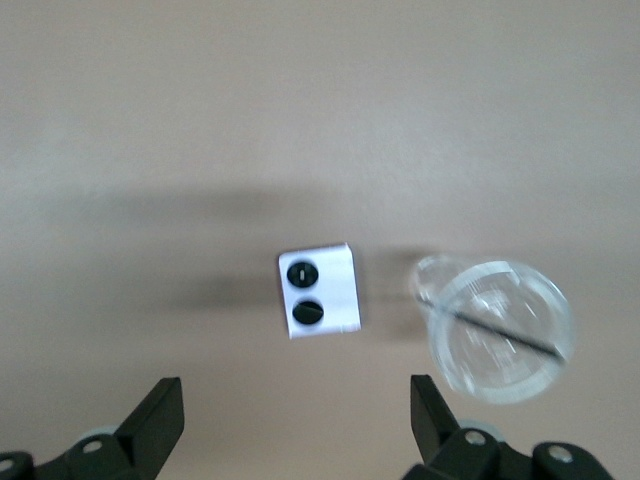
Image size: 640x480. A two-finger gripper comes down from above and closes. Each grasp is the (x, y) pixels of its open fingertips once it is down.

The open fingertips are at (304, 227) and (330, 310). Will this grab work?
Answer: No

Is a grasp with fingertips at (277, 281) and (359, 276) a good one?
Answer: Yes

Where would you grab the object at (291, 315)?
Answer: [[276, 294], [363, 282]]

